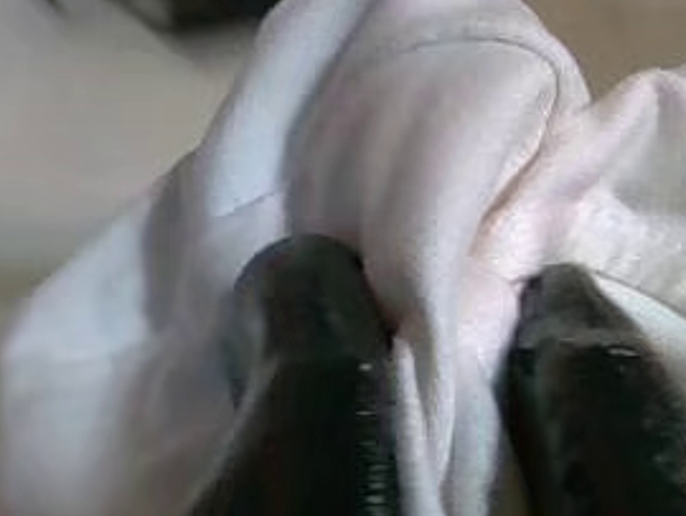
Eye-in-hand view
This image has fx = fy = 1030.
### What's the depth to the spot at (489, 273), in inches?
It's 3.6 in away.

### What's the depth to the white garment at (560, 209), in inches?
It's 4.0 in away.

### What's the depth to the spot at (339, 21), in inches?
It's 4.9 in away.

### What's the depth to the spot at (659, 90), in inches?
It's 4.2 in away.

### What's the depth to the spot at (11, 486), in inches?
It's 4.6 in away.

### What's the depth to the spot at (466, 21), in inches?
It's 4.3 in away.

